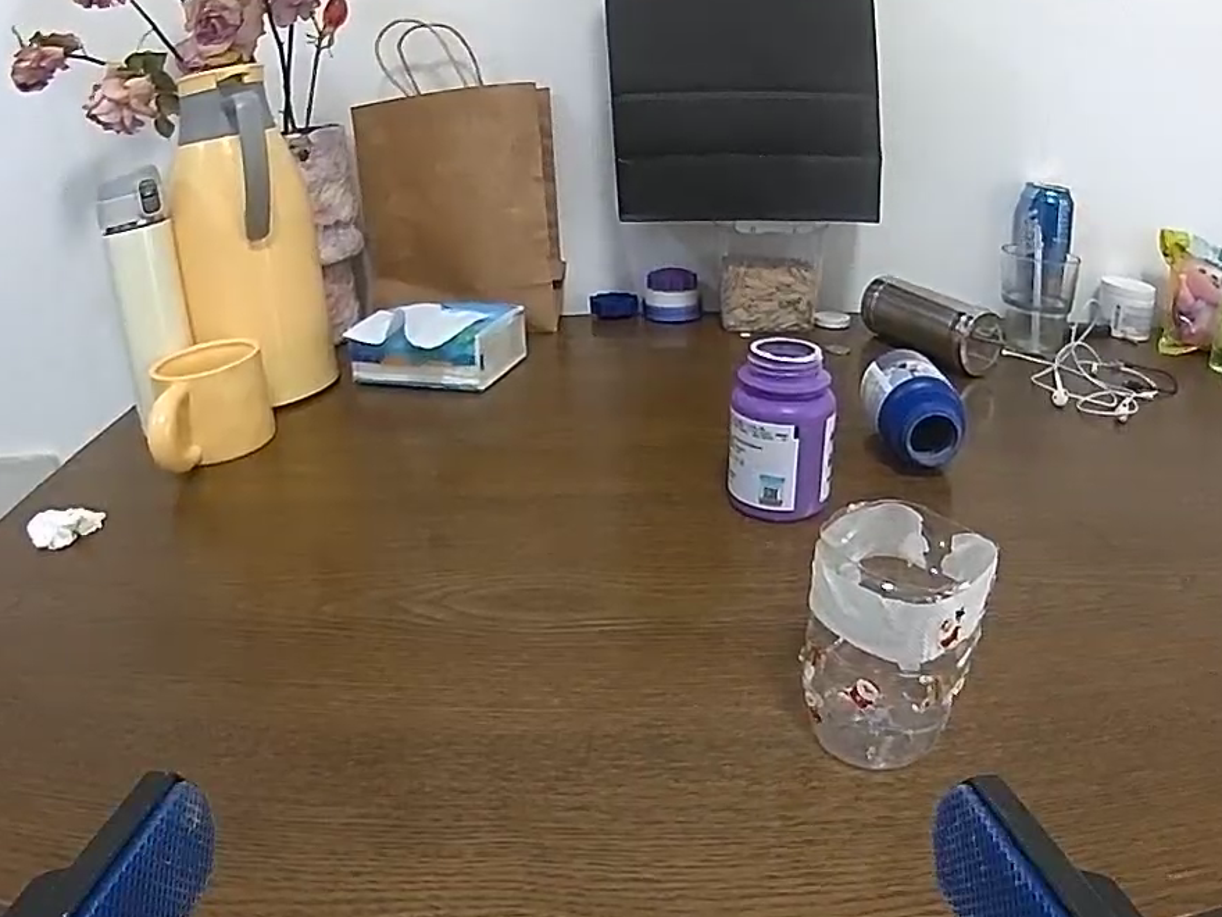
### Once the image is turned upside down by a half-turn rotation, is the yellow mug on the right or left of the purple bottle seen at (781,396)?
right

### Would turning the camera left swing it toward or away from the yellow mug?
toward

